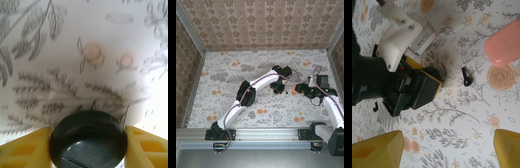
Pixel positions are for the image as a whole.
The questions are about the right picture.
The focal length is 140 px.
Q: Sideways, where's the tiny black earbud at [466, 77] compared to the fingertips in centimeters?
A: 3.1 centimeters right
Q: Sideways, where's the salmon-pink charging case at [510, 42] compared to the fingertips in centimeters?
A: 7.7 centimeters right
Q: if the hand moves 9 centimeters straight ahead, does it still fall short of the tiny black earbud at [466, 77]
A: Yes
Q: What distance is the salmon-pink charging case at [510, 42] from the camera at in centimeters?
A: 16.5 centimeters
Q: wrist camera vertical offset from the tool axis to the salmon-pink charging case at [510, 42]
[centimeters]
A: 4.8 centimeters up
